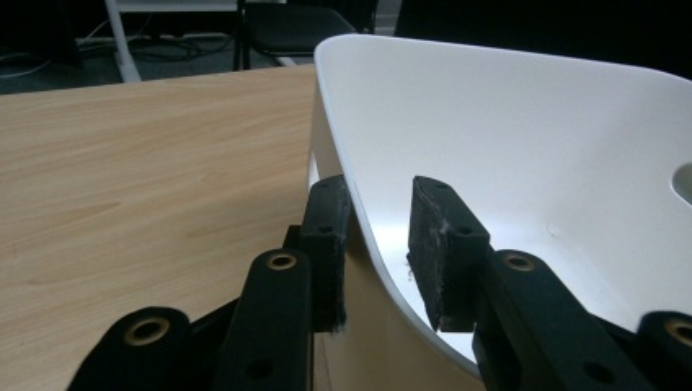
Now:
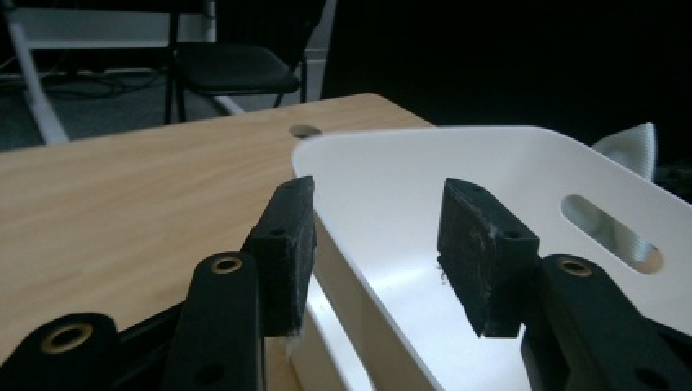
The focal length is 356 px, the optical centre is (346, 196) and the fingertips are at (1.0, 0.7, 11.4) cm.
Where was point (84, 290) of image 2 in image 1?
[120, 221]
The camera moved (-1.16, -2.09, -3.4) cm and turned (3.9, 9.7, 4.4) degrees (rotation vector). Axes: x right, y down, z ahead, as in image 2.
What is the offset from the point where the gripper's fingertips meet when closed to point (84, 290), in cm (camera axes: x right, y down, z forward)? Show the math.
In image 1: (120, 221)
Lens distortion: small
Without the rotation = (120, 221) rotated by (-3.9, -9.7, -4.4) degrees = (26, 273)
Disparity in x = 26 - 84 = -58 px
Pixels from centre = 26 - 346 = -320 px
Depth = (focal length * move right - pixels from centre * move ahead) / disparity = (356 * (-1.16) - (-320) * (-3.4)) / (-58) = (-412.96 - 1088) / (-58) = -1500.96 / (-58) = 25.9 cm
Right of the camera: about -19.3 cm
Down from the camera: about 7.0 cm
Offset = (right, down, depth) - fingertips = (-19.3, 7.0, 25.9) - (1.0, 0.7, 11.4) = (-20.3, 6.3, 14.5) cm
Between the fingers? no
